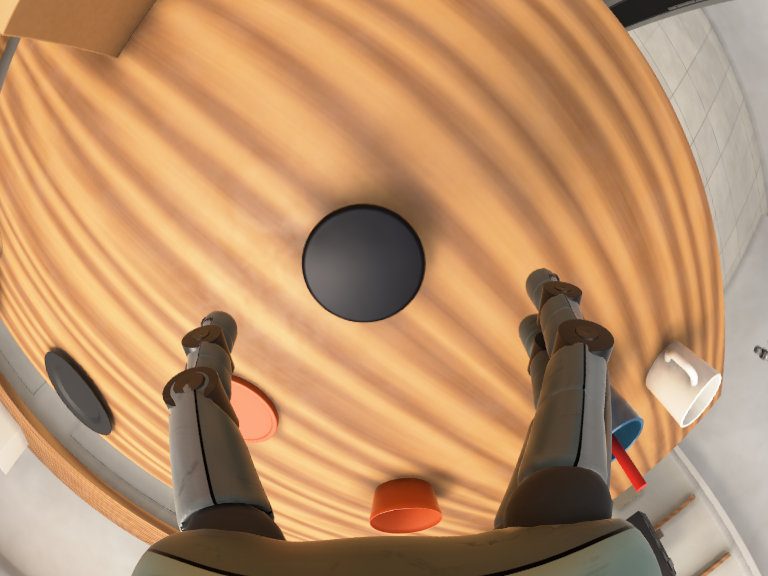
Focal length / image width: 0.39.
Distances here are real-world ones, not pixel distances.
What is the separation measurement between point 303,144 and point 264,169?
3.5 centimetres

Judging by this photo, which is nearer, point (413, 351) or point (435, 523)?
point (413, 351)

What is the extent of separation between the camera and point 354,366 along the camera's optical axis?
0.265 meters

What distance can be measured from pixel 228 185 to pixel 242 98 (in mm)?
69

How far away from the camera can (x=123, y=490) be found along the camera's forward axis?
58.5 cm

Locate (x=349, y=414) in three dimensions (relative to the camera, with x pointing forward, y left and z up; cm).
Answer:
(29.0, 3.6, -13.2)

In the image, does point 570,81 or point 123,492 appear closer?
point 570,81

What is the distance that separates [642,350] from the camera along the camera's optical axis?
281mm

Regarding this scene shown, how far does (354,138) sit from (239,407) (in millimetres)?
284

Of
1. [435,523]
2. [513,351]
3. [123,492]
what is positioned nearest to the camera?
[513,351]

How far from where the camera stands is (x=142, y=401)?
0.291 meters

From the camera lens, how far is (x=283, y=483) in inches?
13.74

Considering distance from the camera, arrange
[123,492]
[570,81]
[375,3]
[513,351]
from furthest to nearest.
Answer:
1. [123,492]
2. [513,351]
3. [570,81]
4. [375,3]

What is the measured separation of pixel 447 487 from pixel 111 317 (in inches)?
19.55

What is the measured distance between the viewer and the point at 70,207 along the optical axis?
0.189 meters

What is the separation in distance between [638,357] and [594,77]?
33.7 cm

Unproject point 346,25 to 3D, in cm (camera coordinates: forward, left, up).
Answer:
(15.6, 2.7, 19.2)

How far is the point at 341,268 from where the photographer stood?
19.3 centimetres

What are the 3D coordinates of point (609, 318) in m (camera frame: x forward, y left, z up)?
(0.258, -0.245, -0.033)

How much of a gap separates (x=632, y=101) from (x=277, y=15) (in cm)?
31.8

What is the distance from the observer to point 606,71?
0.162 meters

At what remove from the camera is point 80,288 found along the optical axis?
226mm
